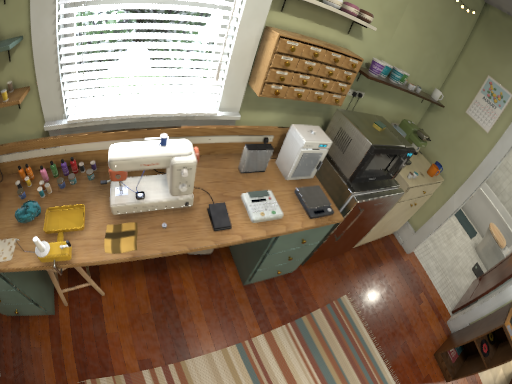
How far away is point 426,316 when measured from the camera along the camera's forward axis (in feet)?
6.12

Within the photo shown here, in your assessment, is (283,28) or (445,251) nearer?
(283,28)

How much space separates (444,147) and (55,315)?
341.7 centimetres

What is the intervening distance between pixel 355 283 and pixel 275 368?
3.349ft

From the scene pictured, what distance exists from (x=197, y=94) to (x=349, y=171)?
95.2cm

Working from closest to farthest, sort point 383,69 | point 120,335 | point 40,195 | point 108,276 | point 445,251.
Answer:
1. point 40,195
2. point 120,335
3. point 383,69
4. point 108,276
5. point 445,251

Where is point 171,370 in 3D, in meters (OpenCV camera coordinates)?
(-0.504, 1.065, 1.185)

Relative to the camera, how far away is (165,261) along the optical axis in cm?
167.9

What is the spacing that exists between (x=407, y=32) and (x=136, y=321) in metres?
2.61

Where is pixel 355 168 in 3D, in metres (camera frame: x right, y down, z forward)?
(0.575, -0.136, 1.376)

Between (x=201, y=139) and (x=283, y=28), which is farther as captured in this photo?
(x=201, y=139)

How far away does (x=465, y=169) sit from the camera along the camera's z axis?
1.73 metres

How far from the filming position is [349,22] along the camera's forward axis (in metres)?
1.12

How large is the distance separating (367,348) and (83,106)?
2400 mm

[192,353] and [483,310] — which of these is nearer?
[192,353]

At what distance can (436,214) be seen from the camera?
6.667 ft

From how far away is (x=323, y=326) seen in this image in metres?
1.63

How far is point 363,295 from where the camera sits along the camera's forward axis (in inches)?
74.84

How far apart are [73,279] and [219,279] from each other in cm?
106.0

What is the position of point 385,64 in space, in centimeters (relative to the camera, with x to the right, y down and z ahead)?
(77.9, -76.7, 124.6)

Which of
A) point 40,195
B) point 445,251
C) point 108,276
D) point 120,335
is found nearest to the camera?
point 40,195

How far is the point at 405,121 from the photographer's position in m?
1.73

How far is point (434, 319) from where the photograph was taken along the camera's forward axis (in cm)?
185.6
